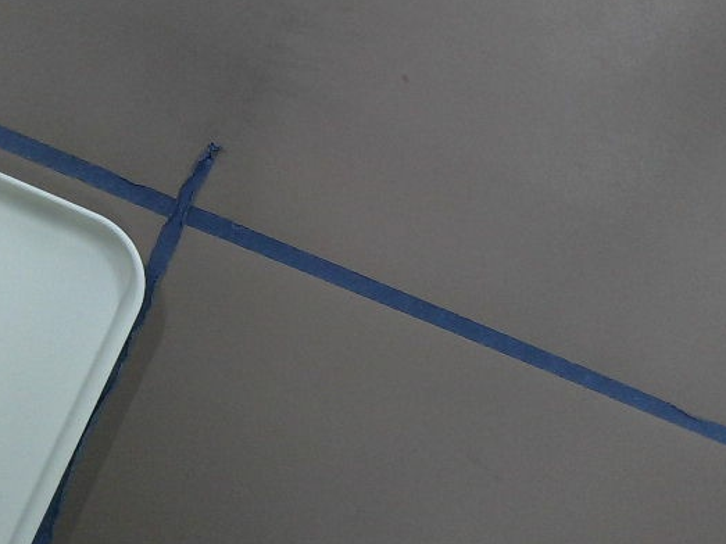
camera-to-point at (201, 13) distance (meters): 0.320
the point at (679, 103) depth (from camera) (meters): 0.373
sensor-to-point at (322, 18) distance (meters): 0.332
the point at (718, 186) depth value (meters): 0.376
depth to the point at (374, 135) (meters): 0.335
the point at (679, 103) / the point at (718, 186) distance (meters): 0.054
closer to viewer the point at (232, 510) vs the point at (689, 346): point at (232, 510)
